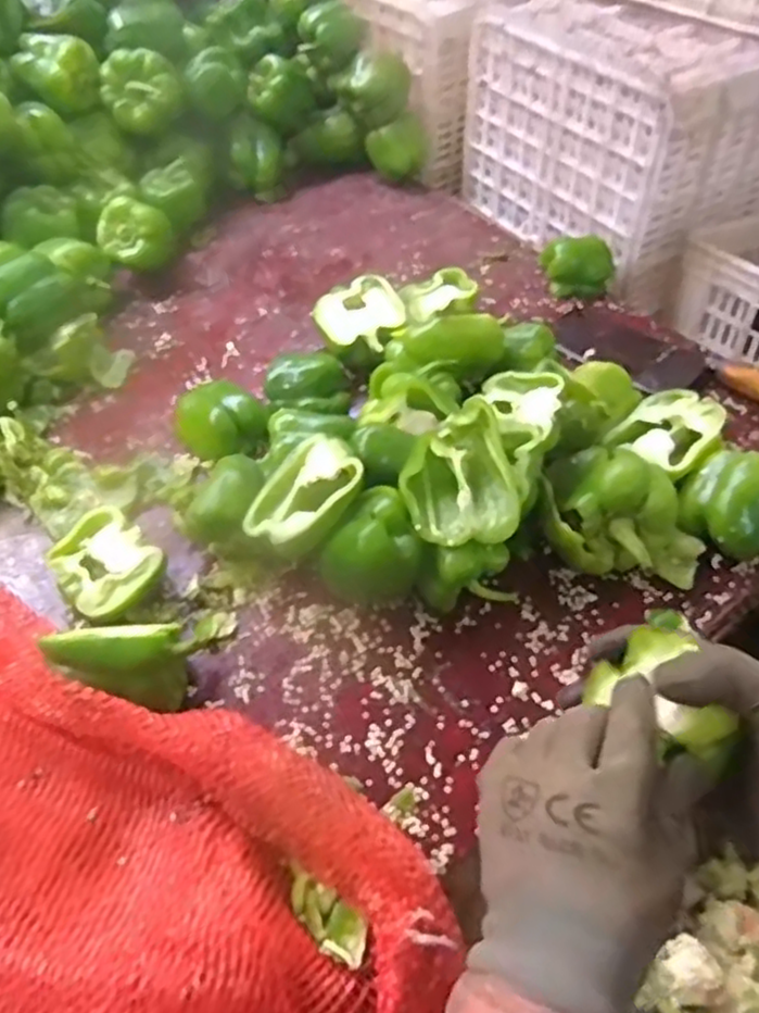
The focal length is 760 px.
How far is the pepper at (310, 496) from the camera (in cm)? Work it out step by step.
Edge pixels: (346, 443), (266, 546)
Physical size ≈ 10.6 cm
Size in the image = √((346 - 266)² + (546 - 443)²) = 130 px
Distance from the camera = focal length × physical size / size in the image = 760 × 10.6 / 130 = 62.0 cm
